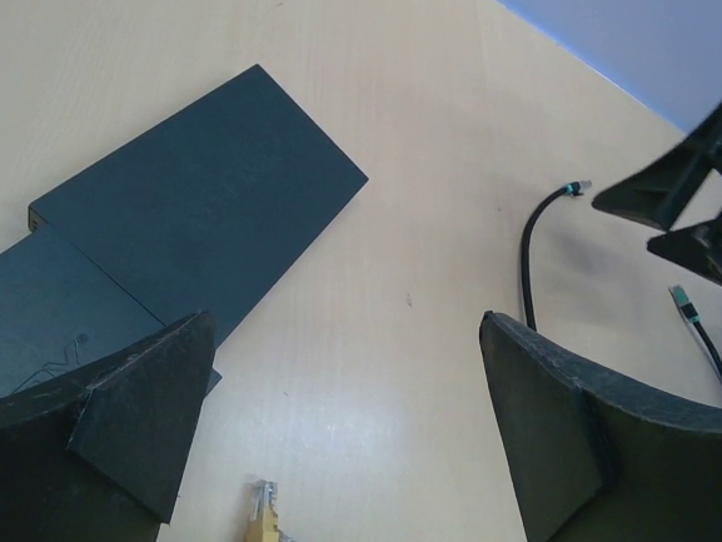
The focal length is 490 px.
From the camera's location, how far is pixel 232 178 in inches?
10.09

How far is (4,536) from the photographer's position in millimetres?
68

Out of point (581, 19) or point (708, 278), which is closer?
point (708, 278)

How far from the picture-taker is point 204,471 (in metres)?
0.22

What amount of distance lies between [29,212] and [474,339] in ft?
0.89

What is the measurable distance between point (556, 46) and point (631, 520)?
2.184ft

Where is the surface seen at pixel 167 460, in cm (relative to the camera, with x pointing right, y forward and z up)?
(-4.6, 11.7, -4.5)

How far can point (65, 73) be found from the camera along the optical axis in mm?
255

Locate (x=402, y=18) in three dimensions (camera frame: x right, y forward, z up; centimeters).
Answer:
(3.8, 44.5, 23.2)

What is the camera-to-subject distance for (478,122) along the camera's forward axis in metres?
0.45

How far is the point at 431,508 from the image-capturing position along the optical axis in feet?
0.91

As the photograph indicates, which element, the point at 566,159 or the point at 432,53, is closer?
the point at 432,53

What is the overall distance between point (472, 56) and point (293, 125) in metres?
0.28

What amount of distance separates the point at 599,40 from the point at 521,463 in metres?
0.67

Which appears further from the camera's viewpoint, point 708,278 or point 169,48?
point 708,278

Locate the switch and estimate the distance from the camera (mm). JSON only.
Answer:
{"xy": [200, 199], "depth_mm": 243}

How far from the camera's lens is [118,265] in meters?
0.21

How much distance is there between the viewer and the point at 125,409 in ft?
0.32
